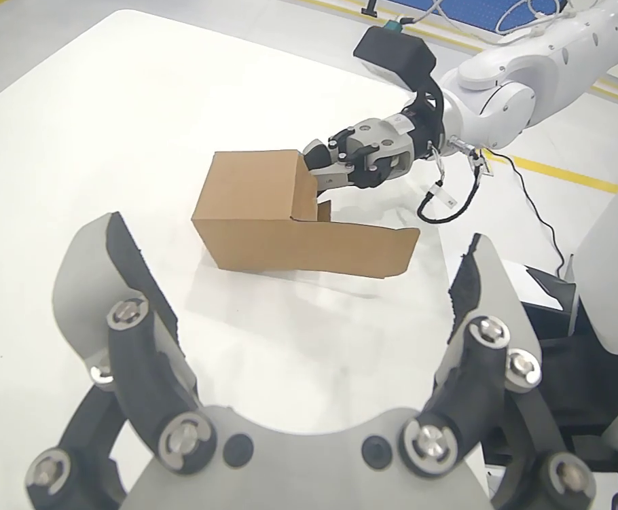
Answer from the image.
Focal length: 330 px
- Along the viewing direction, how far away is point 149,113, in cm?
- 42.1 cm
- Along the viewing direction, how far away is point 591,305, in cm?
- 37.5 cm
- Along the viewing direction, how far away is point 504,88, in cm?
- 33.0 cm
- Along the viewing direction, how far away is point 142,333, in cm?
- 7.6 cm
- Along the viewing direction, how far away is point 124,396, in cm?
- 7.0 cm
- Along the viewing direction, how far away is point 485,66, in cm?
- 33.1 cm
